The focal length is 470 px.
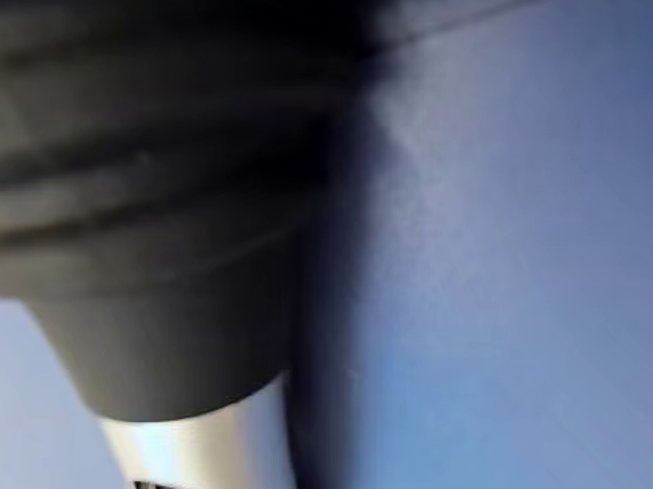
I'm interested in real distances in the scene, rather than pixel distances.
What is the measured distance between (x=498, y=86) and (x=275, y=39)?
0.115ft

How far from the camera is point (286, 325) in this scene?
7.3cm

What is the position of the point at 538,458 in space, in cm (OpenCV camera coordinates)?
(3.6, 3.6, 7.4)

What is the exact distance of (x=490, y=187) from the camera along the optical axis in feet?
0.241

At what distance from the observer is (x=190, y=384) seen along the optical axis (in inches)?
2.82

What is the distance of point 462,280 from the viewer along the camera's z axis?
0.074 meters

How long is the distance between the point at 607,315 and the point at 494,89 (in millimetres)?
40

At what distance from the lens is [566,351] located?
7.1 centimetres

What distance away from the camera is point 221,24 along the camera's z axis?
0.222 feet

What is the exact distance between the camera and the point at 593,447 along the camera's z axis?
0.239ft

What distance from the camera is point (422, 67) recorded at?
0.079 meters

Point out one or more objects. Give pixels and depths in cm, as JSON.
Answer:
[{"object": "blue cover", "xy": [590, 311], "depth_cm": 7.2}]

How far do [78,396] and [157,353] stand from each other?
0.116ft

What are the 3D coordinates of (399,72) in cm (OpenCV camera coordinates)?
(1.2, -2.7, 7.9)

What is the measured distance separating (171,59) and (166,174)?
15 millimetres
